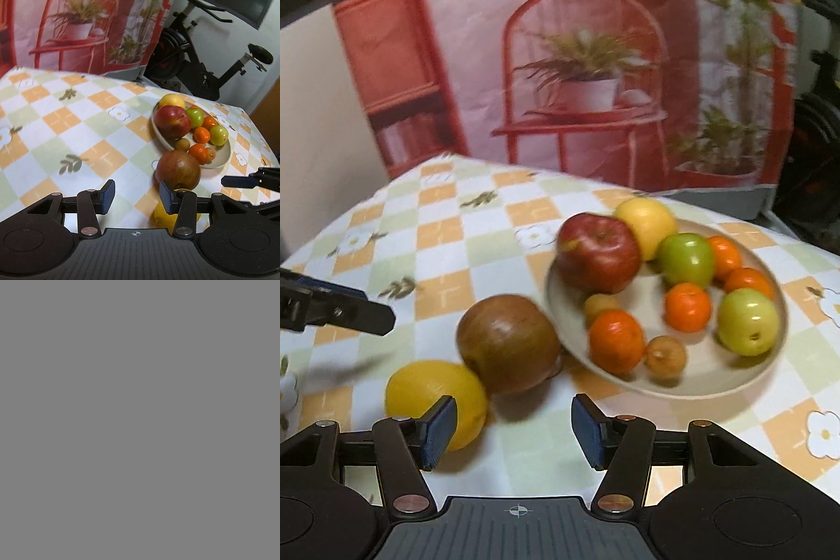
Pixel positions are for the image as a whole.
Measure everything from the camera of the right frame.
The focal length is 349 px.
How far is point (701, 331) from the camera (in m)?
0.230
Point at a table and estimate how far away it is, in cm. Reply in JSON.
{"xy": [447, 214], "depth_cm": 41.1}
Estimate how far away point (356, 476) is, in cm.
20.1
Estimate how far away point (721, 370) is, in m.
0.206
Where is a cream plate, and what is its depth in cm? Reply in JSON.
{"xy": [707, 372], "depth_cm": 20.8}
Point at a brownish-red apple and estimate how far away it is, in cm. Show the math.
Pixel: (507, 344)
Endpoints: (481, 300), (535, 387)
Size in pixels = sqrt((535 - 481)^2 + (387 - 300)^2) = 102 px
Real size ≈ 6.1 cm
Distance from the camera = focal length * real size / size in pixels = 349 * 6.1 / 102 = 20.9 cm
